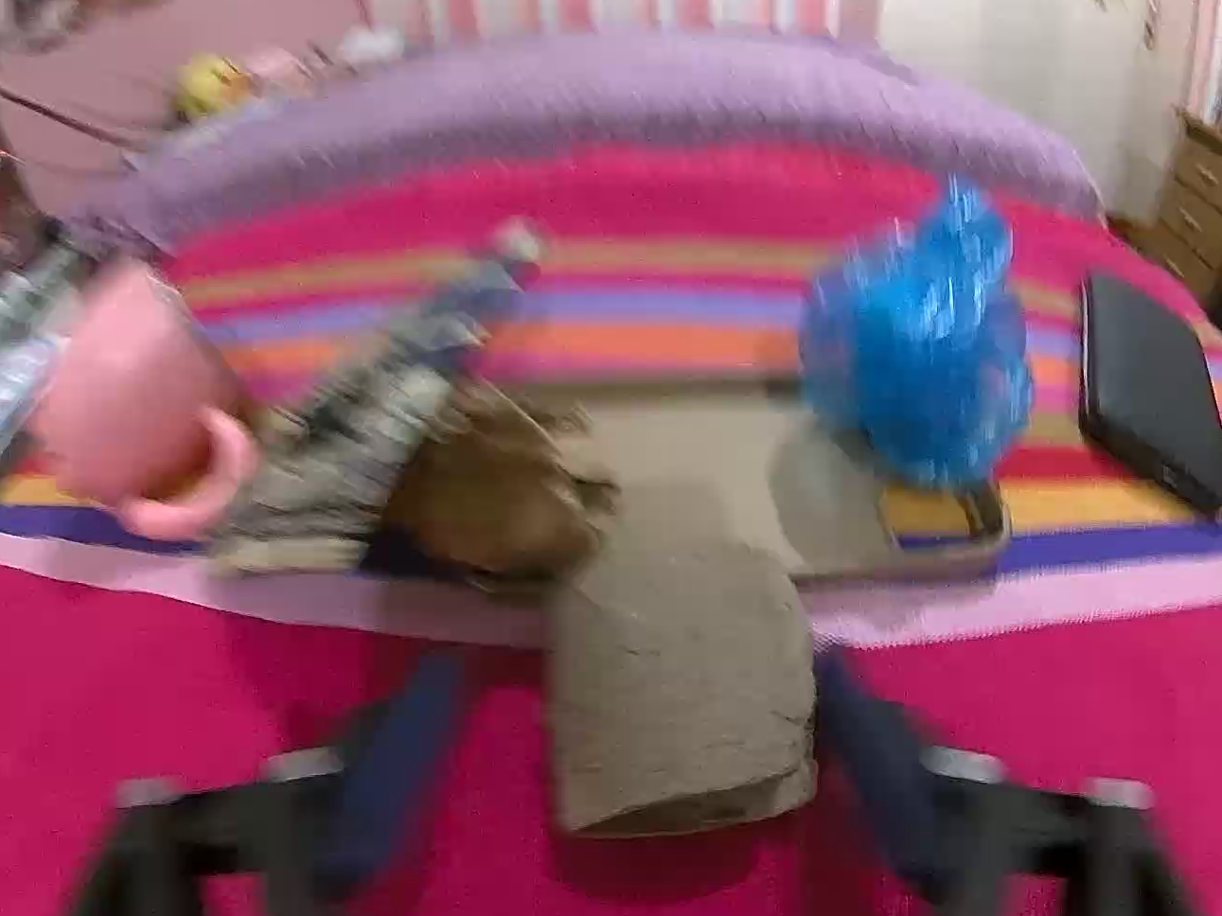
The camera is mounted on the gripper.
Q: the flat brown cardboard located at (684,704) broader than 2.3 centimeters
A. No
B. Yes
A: B.
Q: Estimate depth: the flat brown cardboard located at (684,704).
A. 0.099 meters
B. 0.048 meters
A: A.
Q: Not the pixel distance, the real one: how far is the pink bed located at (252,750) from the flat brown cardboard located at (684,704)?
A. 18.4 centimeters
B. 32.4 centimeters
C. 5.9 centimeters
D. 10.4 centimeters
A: D.
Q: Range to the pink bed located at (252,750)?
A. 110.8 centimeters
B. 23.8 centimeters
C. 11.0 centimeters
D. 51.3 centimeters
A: C.
